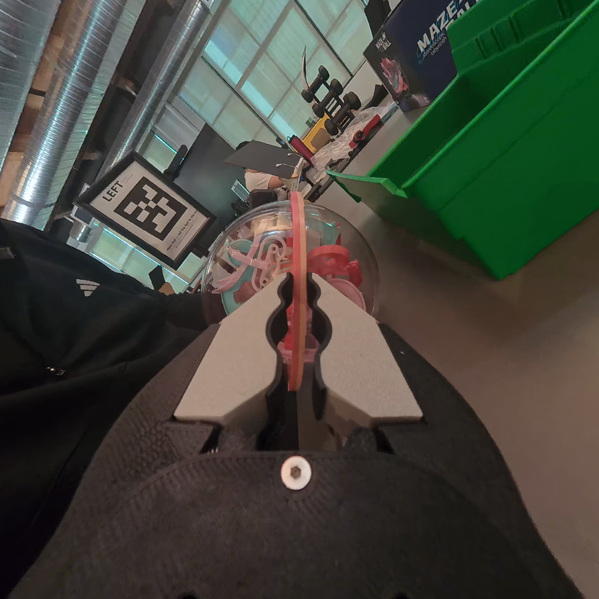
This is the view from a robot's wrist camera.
Guess how far the surface at (389, 109) is from the lens. Use inches.
The surface at (389, 109) sits about 33.0 inches away.

Which of these two is further from the camera: the surface at (213, 418), the surface at (36, 399)?
The surface at (36, 399) is further away.

What's the spatial distance between the surface at (10, 465) and the surface at (524, 146)? Use inches.
~15.5 inches

Along the viewing direction, how far away is the surface at (328, 97)? Use inches.
Roughly 46.7 inches from the viewpoint.

Tell me how much more distant the surface at (10, 465) is than the surface at (523, 76). Use inches.
It's 3.3 inches deeper.

Estimate depth: the surface at (524, 146). Use inches.
Maybe 4.9 inches.

